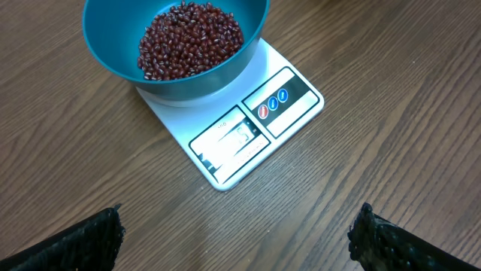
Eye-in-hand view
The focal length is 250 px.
Which of the two, the bowl at <117, 19> or the scale at <229, 126>, is closer to the fingers of the gripper? The scale
